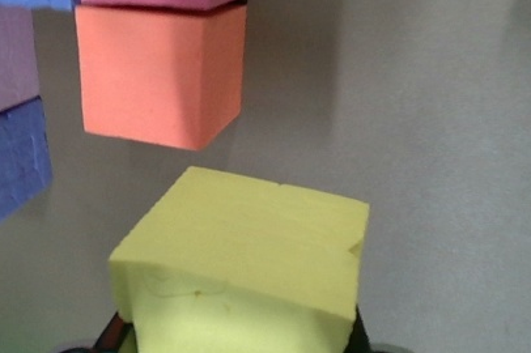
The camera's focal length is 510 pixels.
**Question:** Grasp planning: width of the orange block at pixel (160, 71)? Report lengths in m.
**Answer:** approximately 0.079 meters

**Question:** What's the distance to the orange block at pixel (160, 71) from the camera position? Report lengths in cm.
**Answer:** approximately 22.1 centimeters

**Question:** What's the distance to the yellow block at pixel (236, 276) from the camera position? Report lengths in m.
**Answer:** approximately 0.123 meters

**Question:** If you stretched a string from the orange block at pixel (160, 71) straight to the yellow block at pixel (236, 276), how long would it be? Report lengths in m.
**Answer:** approximately 0.123 meters

